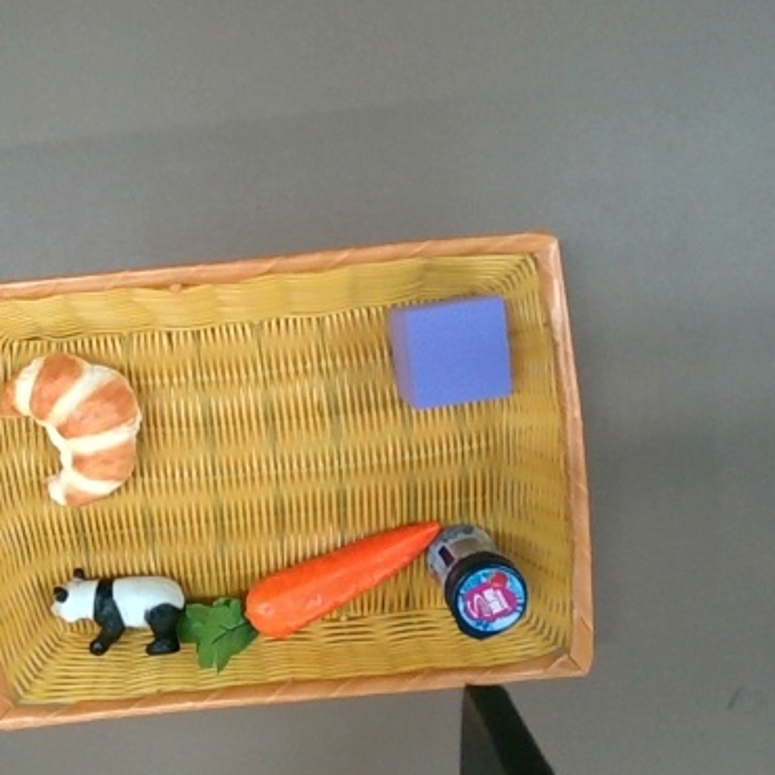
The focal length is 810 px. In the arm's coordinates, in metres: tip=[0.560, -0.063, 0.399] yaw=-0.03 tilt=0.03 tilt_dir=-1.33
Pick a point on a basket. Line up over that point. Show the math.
Basket: pixel (283, 450)
Spot straight below the gripper: (255, 451)
Offset right in the picture ~ 0.019 m
Offset up in the picture ~ 0.001 m
Picture right, in the arm's axes = (cos(yaw), sin(yaw)) = (cos(-0.03), sin(-0.03)) = (1.000, -0.030)
Picture up, in the arm's axes = (-sin(yaw), cos(yaw)) = (0.030, 1.000)
Move = offset right * picture right + offset up * picture up = 0.019 * (1.000, -0.030) + 0.001 * (0.030, 1.000) = (0.019, 0.000) m
New position = tip + move = (0.560, -0.063) + (0.019, 0.000) = (0.579, -0.063) m
Distance to move = sqrt(0.019**2 + 0.000**2) = 0.019 m
Already lined up (within 0.02 m)? 0.019 < 0.02, so yes
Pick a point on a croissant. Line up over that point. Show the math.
Croissant: pixel (84, 402)
Spot straight below the gripper: (255, 451)
Offset right in the picture ~ -0.106 m
Offset up in the picture ~ 0.040 m
Picture right, in the arm's axes = (cos(yaw), sin(yaw)) = (cos(-0.03), sin(-0.03)) = (1.000, -0.030)
Picture up, in the arm's axes = (-sin(yaw), cos(yaw)) = (0.030, 1.000)
Move = offset right * picture right + offset up * picture up = -0.106 * (1.000, -0.030) + 0.040 * (0.030, 1.000) = (-0.105, 0.043) m
New position = tip + move = (0.560, -0.063) + (-0.105, 0.043) = (0.455, -0.020) m
Distance to move = sqrt((-0.105)**2 + 0.043**2) = 0.113 m
Already lined up (within 0.02 m)? 0.113 >= 0.02, so no
